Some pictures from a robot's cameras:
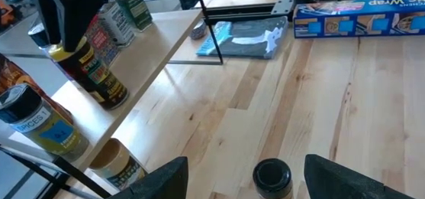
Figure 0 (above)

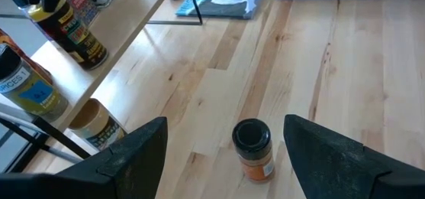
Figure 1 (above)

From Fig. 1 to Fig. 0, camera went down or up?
Up.

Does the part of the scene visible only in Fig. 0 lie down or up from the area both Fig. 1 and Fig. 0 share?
Up.

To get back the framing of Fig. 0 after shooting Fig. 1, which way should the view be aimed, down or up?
Up.

